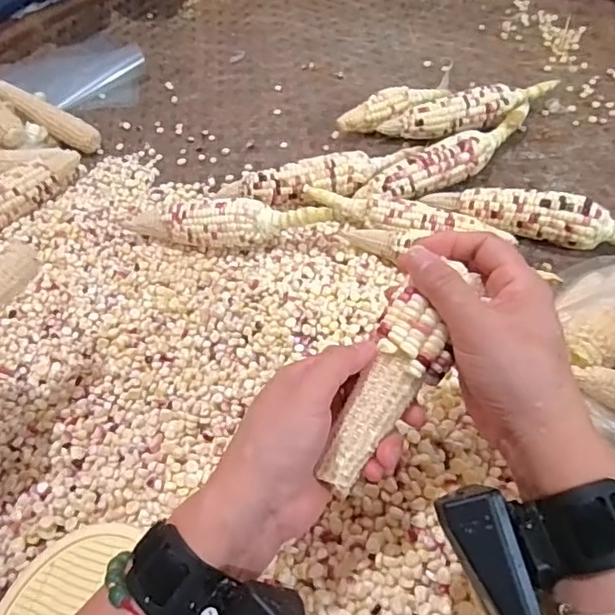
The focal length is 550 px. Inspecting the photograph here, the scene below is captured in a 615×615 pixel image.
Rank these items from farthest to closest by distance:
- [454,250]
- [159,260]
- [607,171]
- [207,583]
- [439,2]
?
[439,2]
[607,171]
[159,260]
[454,250]
[207,583]

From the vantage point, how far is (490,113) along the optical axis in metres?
0.702

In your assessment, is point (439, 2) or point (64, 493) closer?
point (64, 493)

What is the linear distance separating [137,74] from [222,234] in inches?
19.36

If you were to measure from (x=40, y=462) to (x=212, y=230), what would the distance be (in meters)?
0.272

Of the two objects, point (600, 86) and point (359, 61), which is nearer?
point (600, 86)

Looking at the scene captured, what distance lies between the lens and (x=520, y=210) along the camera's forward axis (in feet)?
1.884

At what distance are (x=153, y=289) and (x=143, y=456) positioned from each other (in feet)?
0.610

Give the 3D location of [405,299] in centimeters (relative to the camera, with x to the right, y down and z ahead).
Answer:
(5.7, -0.4, 32.4)

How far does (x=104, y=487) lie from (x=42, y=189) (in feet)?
1.382

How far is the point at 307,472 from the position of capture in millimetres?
293

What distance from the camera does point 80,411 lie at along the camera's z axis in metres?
0.485

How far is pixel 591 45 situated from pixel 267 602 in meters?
0.894

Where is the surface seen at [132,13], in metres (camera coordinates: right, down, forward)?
(-0.328, -0.548, 1.026)

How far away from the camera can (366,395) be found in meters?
0.319

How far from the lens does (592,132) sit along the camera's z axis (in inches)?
28.24

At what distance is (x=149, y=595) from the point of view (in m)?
0.264

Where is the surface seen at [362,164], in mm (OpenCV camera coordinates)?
(62, -163, 635)

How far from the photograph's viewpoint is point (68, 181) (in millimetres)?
739

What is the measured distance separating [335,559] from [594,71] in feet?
2.487

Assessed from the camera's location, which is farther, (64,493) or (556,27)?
(556,27)

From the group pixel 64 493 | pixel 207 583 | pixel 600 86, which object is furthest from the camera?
pixel 600 86

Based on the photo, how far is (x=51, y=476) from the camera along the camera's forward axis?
0.447m
